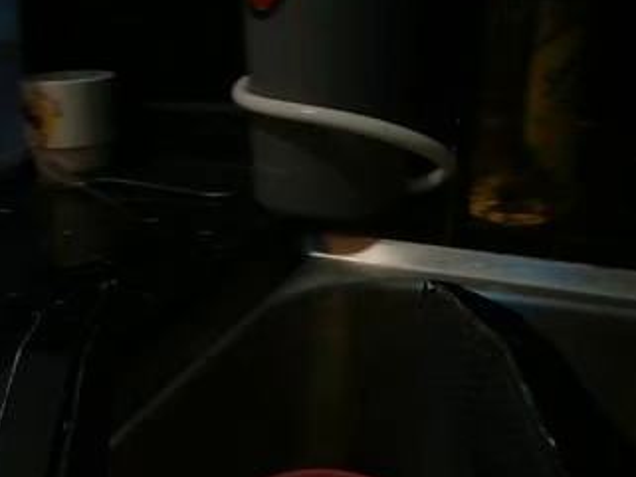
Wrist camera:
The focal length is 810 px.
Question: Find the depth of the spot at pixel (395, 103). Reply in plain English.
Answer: I'd say 52.8 cm.

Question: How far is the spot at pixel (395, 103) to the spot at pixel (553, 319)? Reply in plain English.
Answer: That's roughly 16.3 cm.

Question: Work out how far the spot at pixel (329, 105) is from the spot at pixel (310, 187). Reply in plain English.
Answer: That's roughly 5.8 cm.

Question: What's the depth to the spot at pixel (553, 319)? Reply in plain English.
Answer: Somewhere near 49.6 cm.

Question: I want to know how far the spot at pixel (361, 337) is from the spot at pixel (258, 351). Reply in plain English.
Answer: Best guess: 7.3 cm.

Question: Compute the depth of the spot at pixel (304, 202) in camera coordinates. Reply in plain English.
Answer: 54.7 cm from the camera.

